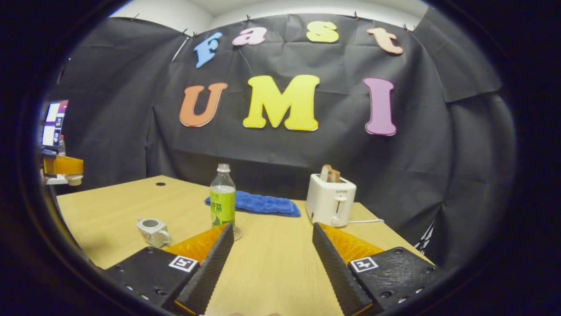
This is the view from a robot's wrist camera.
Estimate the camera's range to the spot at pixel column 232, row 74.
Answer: about 32.7 inches
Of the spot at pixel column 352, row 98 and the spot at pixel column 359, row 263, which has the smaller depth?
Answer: the spot at pixel column 359, row 263
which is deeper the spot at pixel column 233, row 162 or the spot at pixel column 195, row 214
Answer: the spot at pixel column 233, row 162
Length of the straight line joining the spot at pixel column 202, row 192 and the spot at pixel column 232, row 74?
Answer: about 30.8 inches
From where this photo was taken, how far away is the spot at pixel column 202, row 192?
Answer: about 27.0 inches
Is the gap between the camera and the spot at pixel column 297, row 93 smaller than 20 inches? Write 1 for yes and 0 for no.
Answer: 0
